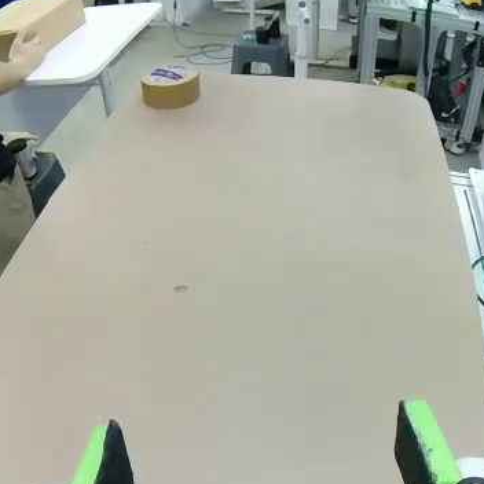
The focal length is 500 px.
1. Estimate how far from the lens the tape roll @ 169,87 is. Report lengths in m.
0.852
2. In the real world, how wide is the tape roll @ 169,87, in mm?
107
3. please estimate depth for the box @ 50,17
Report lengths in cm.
119.2
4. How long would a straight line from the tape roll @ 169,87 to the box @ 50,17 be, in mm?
622
